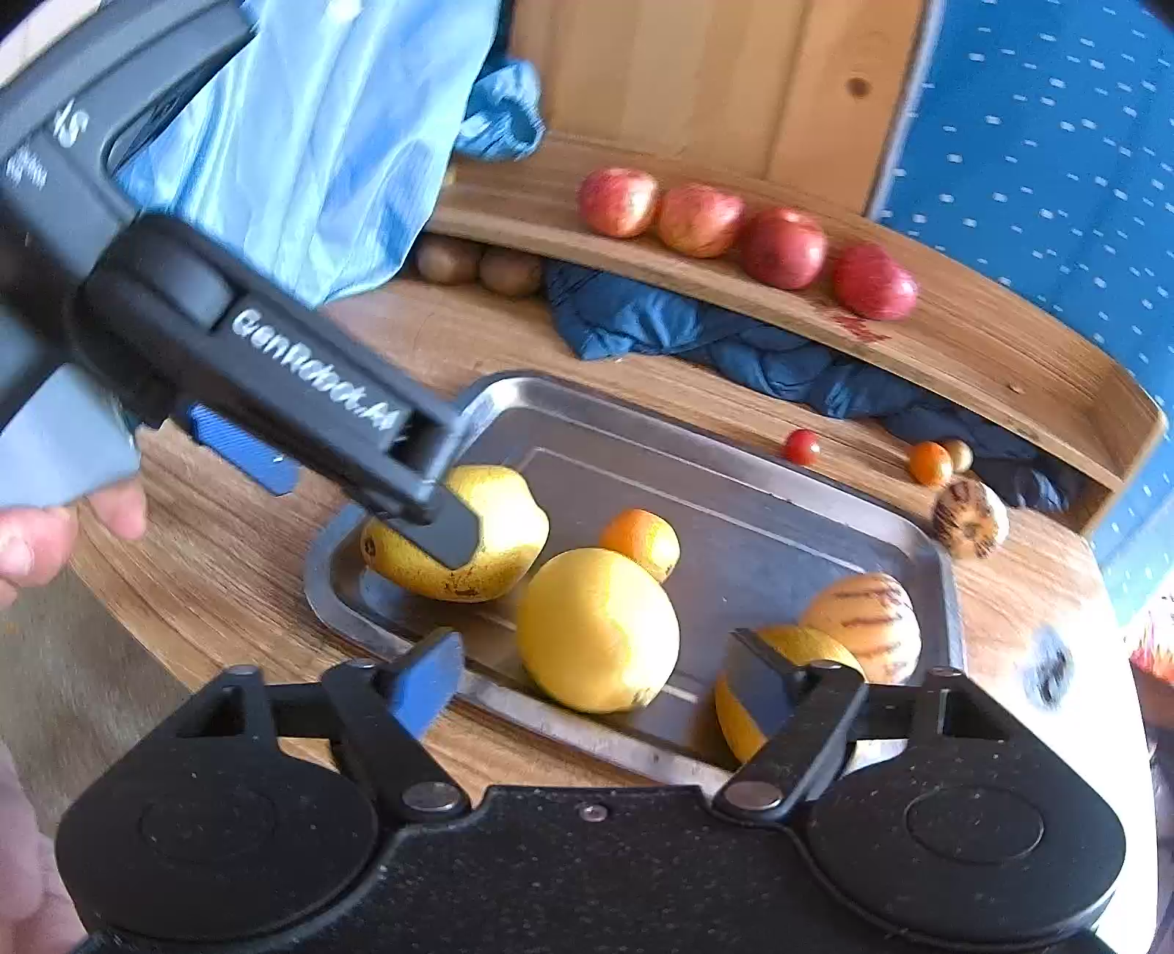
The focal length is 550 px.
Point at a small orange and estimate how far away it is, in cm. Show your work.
Position in the image: (642, 542)
Opposite edges: (611, 519), (678, 560)
Apparent size = √((678 - 611)² + (560 - 519)²) = 79 px
True size ≈ 3.4 cm
Distance = focal length · true size / apparent size = 550 · 3.4 / 79 = 23.7 cm
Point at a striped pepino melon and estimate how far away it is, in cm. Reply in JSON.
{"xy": [870, 621], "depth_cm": 19.3}
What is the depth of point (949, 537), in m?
0.28
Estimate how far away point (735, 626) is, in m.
0.24
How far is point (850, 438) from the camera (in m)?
0.37
